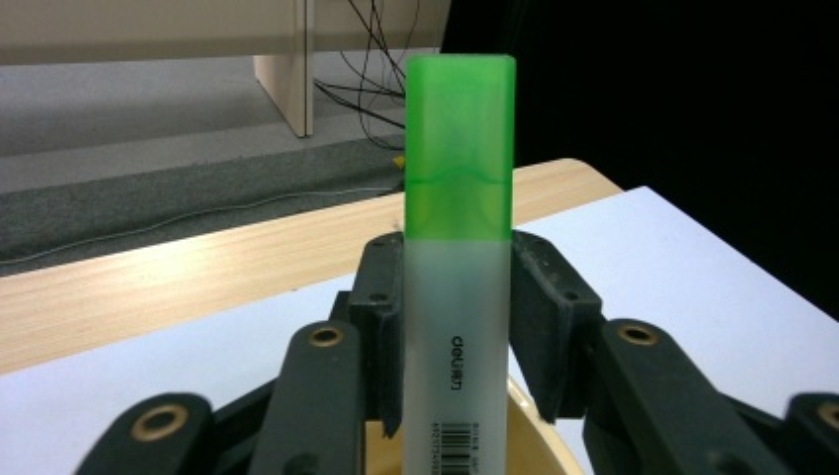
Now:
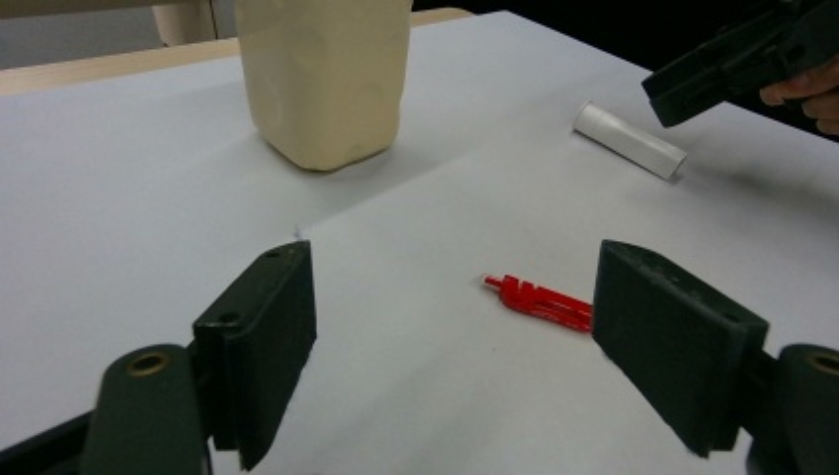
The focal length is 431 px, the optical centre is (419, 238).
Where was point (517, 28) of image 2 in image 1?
[662, 223]
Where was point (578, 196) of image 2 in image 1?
out of view
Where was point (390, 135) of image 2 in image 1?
out of view
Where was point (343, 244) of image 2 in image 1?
out of view
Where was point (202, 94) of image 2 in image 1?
[223, 390]
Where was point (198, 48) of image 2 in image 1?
[251, 235]
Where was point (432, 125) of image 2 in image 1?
out of view
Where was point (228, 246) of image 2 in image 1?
out of view
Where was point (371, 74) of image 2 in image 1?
out of view
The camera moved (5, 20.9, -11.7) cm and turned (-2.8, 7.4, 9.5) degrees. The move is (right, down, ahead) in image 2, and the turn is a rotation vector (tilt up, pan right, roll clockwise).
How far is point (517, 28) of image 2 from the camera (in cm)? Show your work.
Match in image 1: (662, 223)
Lens distortion: small
With the camera's turn undone = (662, 223) rotated by (2.8, -7.4, -9.5) degrees = (587, 170)
Parallax in y = 170 - 28 = 142 px
Pixels from centre = 170 - 238 = -68 px
Depth = (focal length * move down - pixels from centre * move ahead) / parallax = (431 * 20.9 - (-68) * (-11.7)) / 142 = (9007.9 - 795.6) / 142 = 8212.3 / 142 = 57.8 cm
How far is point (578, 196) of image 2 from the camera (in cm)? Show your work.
Match in image 1: out of view, so can't triangulate
Depth: about 30.7 cm
